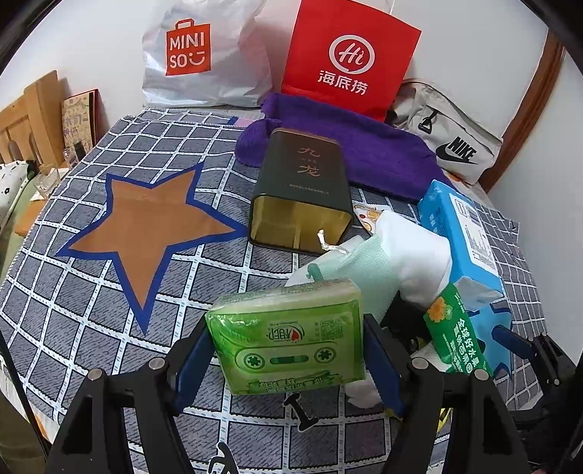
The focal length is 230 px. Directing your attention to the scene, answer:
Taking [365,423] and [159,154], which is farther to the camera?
[159,154]

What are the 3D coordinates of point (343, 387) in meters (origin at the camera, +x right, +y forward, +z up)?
(0.040, 0.145, -0.112)

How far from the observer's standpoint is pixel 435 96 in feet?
1.204

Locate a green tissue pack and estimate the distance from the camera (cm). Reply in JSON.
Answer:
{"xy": [289, 341], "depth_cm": 9.4}

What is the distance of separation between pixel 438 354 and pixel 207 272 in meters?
0.202

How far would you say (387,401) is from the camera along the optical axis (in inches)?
2.53

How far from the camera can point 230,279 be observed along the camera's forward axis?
0.592 ft

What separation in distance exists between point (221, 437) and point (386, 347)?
12.1 cm

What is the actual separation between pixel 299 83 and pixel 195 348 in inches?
18.48

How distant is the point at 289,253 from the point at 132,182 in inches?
7.85

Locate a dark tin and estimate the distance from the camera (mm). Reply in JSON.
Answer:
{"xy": [303, 190], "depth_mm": 172}

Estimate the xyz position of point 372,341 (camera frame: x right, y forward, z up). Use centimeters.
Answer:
(3.5, 8.8, -4.4)

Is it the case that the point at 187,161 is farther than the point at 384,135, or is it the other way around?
the point at 384,135

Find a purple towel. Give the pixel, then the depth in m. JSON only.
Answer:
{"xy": [352, 149], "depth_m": 0.366}

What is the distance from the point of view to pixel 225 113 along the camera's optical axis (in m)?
0.359

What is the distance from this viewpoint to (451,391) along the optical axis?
5.4 cm

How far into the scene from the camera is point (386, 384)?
0.069 meters

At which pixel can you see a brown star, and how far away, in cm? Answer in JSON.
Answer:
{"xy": [151, 220], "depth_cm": 19.5}

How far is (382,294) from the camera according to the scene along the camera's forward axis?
15.1cm

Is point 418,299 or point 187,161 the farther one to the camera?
point 187,161

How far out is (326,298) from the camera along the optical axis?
0.097m
